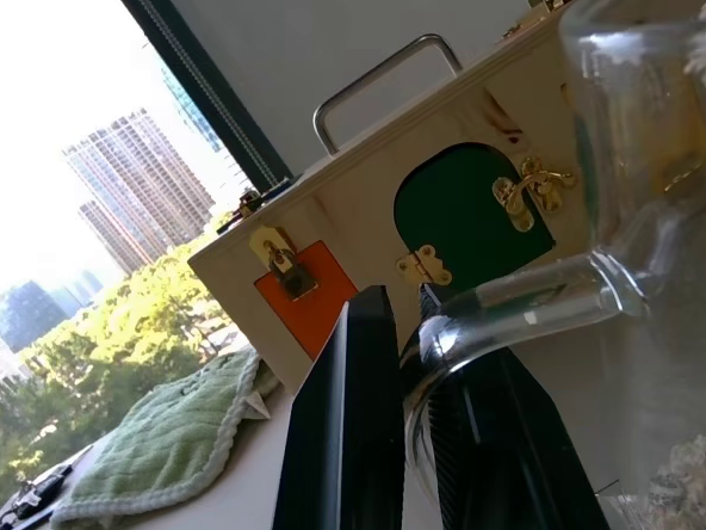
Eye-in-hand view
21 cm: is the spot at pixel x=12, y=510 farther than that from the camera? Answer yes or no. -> Yes
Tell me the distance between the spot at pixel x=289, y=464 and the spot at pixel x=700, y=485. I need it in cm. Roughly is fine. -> That's roughly 11 cm.
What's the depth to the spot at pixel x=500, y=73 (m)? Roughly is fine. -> About 0.23 m from the camera.
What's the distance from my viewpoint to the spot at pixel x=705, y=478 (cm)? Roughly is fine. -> It's roughly 11 cm from the lens.
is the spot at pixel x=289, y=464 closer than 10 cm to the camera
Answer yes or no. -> Yes
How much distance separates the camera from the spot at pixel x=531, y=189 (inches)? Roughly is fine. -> It's about 10 in away.
